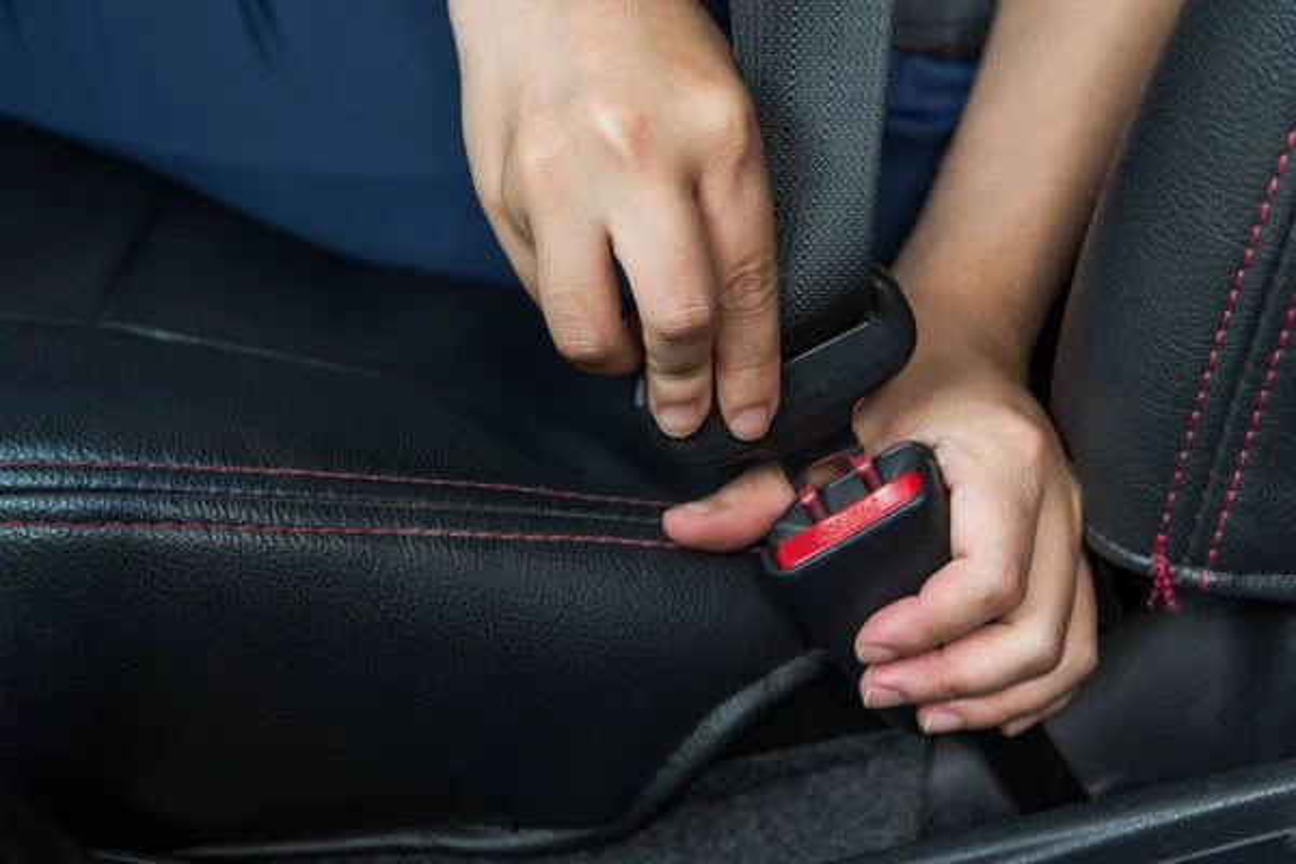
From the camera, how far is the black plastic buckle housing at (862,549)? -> 58.9 centimetres
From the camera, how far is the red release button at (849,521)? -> 59.0 centimetres
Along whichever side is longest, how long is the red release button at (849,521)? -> 4.0 centimetres
